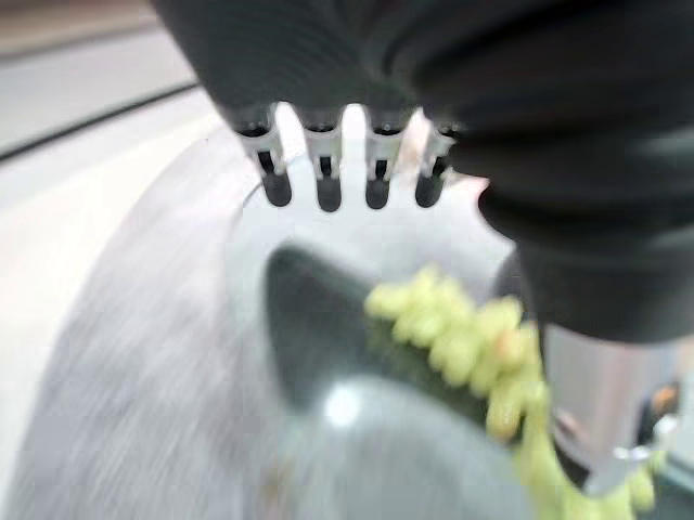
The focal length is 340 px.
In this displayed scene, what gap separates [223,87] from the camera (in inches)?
3.07

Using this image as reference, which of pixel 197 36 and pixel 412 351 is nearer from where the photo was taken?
pixel 197 36

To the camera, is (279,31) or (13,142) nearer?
(279,31)

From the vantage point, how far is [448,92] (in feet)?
0.178

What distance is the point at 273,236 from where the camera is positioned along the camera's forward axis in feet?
1.189

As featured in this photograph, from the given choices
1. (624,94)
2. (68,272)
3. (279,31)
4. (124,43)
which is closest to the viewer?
(624,94)

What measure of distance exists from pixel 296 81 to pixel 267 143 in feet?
0.140

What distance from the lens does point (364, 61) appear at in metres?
0.063

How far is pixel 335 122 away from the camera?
11.8 cm

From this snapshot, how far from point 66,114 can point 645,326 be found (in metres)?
1.393

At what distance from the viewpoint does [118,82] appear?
3.551 feet

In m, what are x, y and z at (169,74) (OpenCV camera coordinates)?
(-0.678, -0.757, 1.231)

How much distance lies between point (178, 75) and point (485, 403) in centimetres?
153.3

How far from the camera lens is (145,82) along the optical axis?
3.820 ft

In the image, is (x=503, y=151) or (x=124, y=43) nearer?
(x=503, y=151)

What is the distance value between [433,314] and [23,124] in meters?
1.237

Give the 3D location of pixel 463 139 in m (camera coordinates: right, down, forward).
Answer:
(0.019, -0.025, 0.059)

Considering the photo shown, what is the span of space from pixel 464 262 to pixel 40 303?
794mm

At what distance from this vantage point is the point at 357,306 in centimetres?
26.0

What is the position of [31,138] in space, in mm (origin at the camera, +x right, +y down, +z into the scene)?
(-905, -399, 930)

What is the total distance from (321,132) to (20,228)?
3.275ft

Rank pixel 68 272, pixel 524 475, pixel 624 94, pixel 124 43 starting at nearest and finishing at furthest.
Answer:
pixel 624 94 → pixel 524 475 → pixel 68 272 → pixel 124 43

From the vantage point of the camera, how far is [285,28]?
0.060 m
